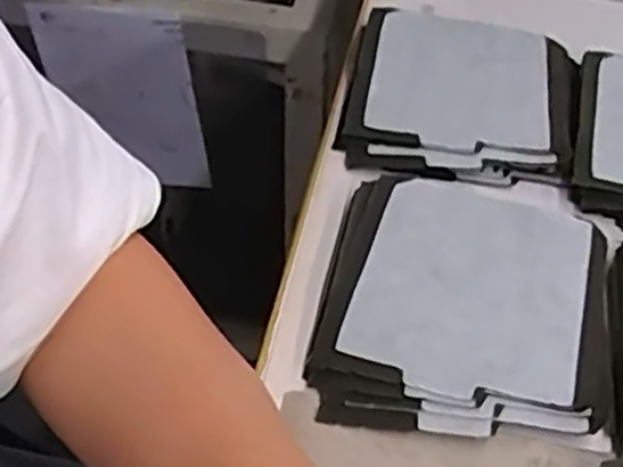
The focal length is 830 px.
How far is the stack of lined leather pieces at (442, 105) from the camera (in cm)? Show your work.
Edges: (346, 95), (577, 94)
Actual size ~ 14.1 cm
Size in the image = sqrt((577 - 346)**2 + (95 - 94)**2) = 231 px
Depth = focal length * actual size / size in the image = 830 * 14.1 / 231 = 50.7 cm
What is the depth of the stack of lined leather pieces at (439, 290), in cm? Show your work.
Edges: (311, 340), (609, 340)
Actual size ~ 14.6 cm
Size in the image = 609 - 311 = 298 px
Depth = focal length * actual size / size in the image = 830 * 14.6 / 298 = 40.7 cm
